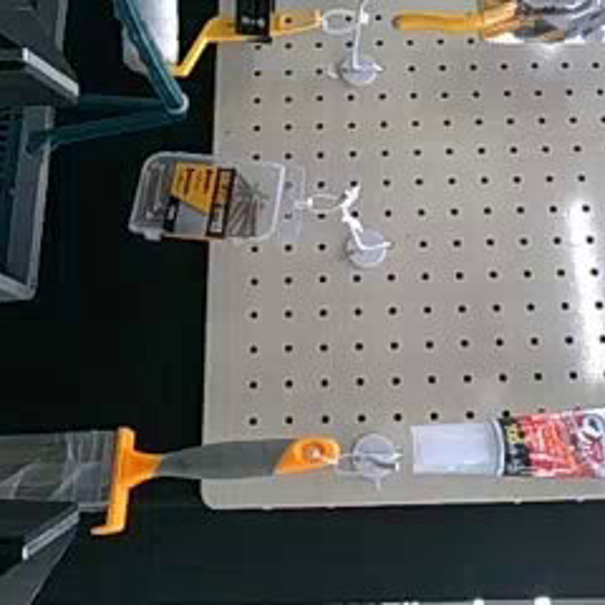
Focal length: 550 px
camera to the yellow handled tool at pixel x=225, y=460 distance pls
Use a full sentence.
The range from the camera to the yellow handled tool at pixel x=225, y=460 is 34.3 cm.
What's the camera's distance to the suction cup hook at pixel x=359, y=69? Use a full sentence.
From where the picture was taken, the suction cup hook at pixel x=359, y=69 is about 50.8 cm away.
